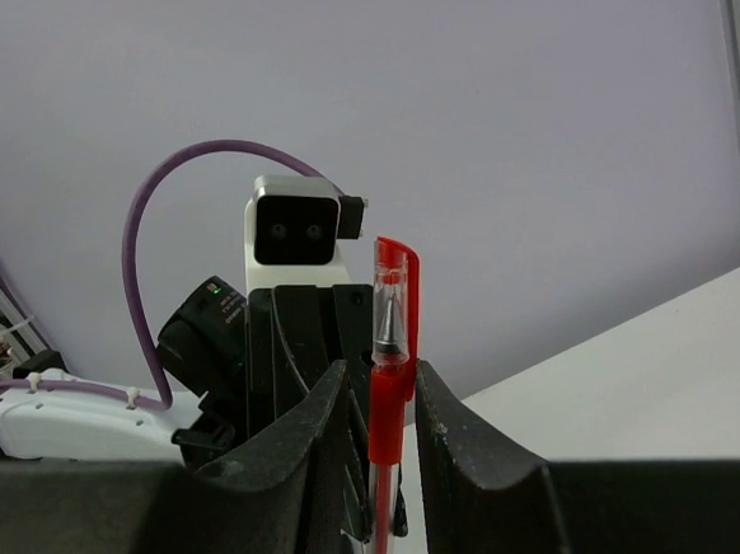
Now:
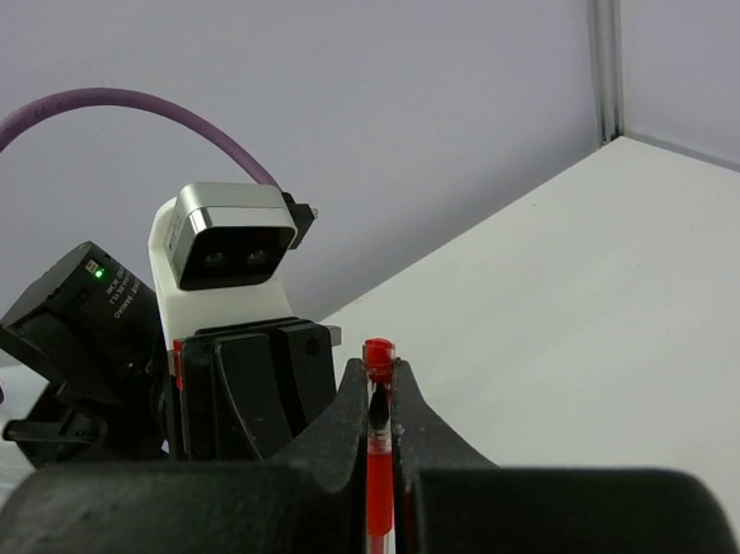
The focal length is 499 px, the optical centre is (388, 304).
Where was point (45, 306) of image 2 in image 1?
moved
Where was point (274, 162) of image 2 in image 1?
[418, 253]
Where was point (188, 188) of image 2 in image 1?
moved
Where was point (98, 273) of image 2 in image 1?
moved
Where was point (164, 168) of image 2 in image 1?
hidden
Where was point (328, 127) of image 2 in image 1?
[470, 225]
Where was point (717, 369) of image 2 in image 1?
out of view
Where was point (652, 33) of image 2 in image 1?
out of view
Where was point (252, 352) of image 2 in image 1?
moved
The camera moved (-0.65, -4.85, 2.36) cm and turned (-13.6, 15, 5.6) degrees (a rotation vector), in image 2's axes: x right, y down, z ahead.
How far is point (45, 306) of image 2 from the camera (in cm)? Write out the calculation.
In image 1: it moved, so can't triangulate
Depth ≈ 21.8 cm
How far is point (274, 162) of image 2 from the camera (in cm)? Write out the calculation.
In image 1: (418, 253)
Lens distortion: small
Without the rotation = (418, 253) rotated by (13.6, -15, -5.6) degrees = (272, 129)
Shift in y = 129 - 162 = -33 px
Pixels from centre = 129 - 304 = -175 px
Depth = (focal length × move down - pixels from centre × move ahead) / shift = (499 × (-4.85) - (-175) × 2.36) / (-33) = (-2420.15 - (-413)) / (-33) = -2007.15 / (-33) = 60.8 cm
